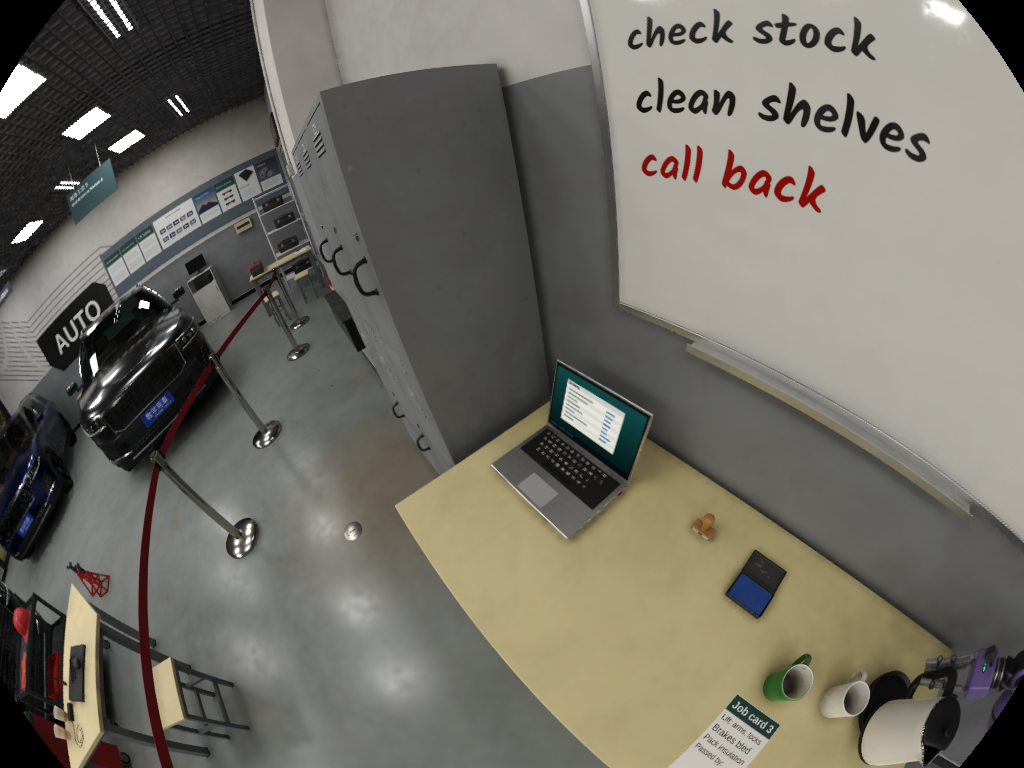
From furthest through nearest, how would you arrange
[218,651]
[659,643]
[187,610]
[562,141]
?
[187,610] > [218,651] > [562,141] > [659,643]

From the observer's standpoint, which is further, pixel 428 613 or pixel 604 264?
pixel 428 613

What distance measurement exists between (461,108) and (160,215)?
876.9cm

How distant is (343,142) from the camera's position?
56.1cm

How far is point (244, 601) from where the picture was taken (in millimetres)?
1388

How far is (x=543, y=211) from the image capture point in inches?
34.60

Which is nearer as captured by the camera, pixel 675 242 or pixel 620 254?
pixel 675 242

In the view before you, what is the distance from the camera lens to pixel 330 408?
2.645 meters

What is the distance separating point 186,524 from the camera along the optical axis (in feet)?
6.025

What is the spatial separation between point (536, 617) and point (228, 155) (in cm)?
917.9

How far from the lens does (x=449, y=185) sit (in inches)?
29.78

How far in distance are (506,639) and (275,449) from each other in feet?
8.359

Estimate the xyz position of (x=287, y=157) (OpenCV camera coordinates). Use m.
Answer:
(-1.610, -1.624, 1.823)

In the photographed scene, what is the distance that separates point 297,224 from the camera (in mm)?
6597

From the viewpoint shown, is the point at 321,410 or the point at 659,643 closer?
the point at 659,643

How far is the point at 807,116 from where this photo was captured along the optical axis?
0.274m

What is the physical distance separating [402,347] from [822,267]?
93.5 cm

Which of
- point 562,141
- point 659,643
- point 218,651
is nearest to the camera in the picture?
point 659,643

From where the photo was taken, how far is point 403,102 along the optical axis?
1.919 feet

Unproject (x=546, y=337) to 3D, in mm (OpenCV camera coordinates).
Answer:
(118, -159, 1205)

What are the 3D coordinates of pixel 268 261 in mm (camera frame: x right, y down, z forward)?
(-5632, -2833, 6537)

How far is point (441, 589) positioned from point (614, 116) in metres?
1.818

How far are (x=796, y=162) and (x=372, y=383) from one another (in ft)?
9.687
